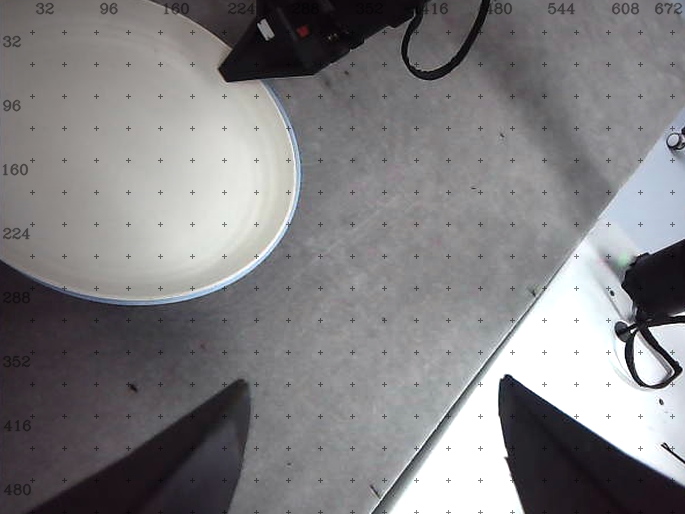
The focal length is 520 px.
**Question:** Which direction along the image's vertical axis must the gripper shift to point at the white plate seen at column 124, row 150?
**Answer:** up

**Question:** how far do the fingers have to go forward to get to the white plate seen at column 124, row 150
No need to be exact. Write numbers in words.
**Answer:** twenty-one centimetres

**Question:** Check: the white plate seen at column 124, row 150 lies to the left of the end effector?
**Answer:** yep

